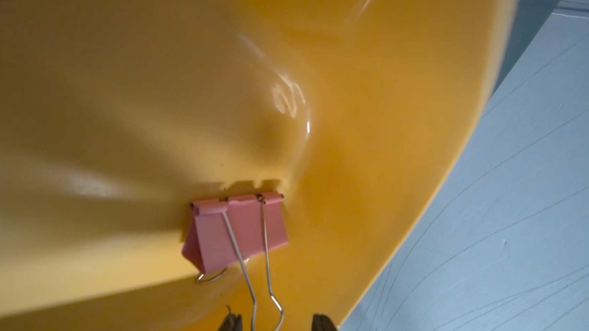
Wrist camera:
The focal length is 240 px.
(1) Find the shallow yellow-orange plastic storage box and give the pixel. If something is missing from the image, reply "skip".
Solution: column 91, row 119
